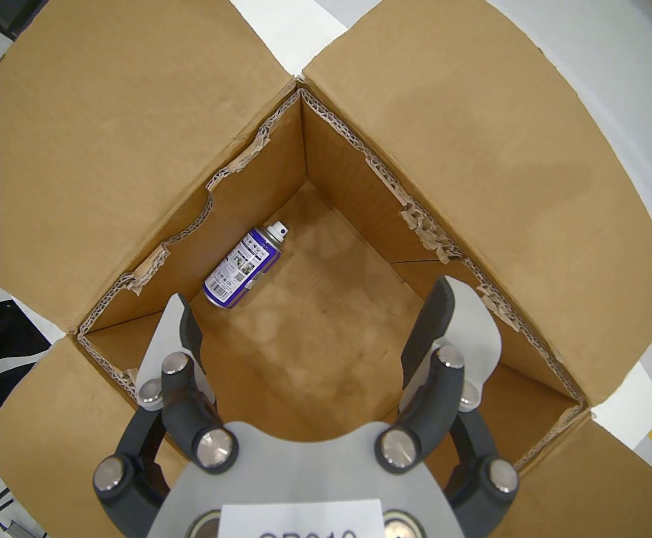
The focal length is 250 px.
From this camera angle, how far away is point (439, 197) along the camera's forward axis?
6.29 inches

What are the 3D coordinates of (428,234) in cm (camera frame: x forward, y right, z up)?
(18.0, 7.3, 2.3)

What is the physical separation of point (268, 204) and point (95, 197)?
14.7cm

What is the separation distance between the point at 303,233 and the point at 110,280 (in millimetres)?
202

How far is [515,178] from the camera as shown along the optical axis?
158 mm

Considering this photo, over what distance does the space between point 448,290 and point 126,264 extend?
0.609 feet

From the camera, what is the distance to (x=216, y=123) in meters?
0.15

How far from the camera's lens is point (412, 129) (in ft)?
0.52

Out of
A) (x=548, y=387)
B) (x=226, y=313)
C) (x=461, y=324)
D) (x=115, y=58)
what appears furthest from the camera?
(x=226, y=313)

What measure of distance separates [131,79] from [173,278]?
0.492 ft

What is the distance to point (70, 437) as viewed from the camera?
0.489 ft

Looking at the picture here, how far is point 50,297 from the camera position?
0.15 m

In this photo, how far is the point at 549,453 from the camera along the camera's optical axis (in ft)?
0.57

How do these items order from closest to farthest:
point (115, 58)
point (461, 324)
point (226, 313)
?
point (461, 324) → point (115, 58) → point (226, 313)

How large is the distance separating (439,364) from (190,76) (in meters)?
0.20

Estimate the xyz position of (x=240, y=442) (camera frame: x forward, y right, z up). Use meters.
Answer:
(0.063, -0.023, -0.046)

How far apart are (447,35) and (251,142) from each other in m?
0.15

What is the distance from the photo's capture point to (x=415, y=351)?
0.314 feet

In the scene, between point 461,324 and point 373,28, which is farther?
point 373,28

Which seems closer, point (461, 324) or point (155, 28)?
point (461, 324)

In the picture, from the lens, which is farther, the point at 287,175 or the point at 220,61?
the point at 287,175

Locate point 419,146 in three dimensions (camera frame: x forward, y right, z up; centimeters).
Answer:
(15.8, 6.0, 7.7)

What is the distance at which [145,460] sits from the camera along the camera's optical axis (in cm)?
6.9
